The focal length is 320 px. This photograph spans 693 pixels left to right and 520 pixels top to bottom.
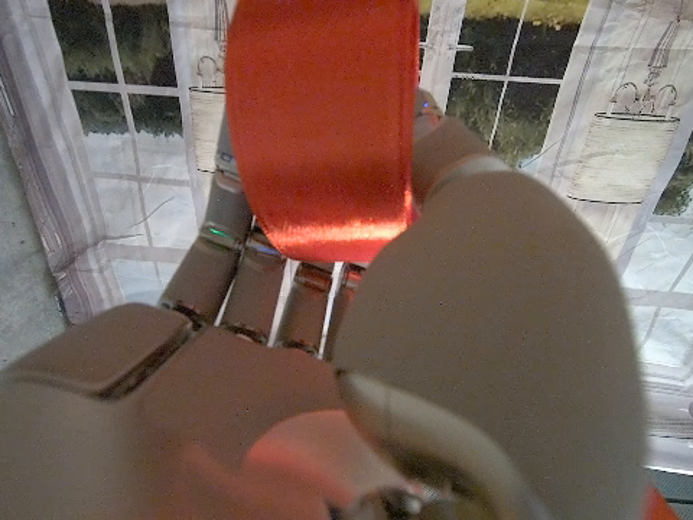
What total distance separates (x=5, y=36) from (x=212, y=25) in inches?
11.87

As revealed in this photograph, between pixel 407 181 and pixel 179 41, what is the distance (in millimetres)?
501

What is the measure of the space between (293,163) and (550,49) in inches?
20.23

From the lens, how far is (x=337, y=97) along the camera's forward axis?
76 millimetres

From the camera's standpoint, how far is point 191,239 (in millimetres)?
554

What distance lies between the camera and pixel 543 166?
1.654 feet

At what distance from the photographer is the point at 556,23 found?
17.16 inches

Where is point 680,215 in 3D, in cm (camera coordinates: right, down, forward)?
(51.0, -6.1, 53.3)

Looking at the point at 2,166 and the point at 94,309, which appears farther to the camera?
the point at 94,309

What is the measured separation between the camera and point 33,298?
0.594 metres

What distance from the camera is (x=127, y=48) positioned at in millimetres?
438

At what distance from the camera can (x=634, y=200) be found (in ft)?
1.717

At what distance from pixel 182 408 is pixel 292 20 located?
0.264 ft

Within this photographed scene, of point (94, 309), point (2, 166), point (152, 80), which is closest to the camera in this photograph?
point (152, 80)

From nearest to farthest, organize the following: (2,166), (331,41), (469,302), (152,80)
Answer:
1. (469,302)
2. (331,41)
3. (152,80)
4. (2,166)

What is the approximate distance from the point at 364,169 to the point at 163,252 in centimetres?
59.2

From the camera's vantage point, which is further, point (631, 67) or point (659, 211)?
point (659, 211)

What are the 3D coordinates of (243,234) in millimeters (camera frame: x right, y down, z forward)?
(-35, -8, 106)

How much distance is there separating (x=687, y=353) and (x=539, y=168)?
461 mm

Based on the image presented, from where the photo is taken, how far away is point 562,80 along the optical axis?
46.1 cm

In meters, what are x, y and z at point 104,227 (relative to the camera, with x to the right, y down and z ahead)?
(-0.437, -0.054, 0.550)

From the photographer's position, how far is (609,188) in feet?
1.694
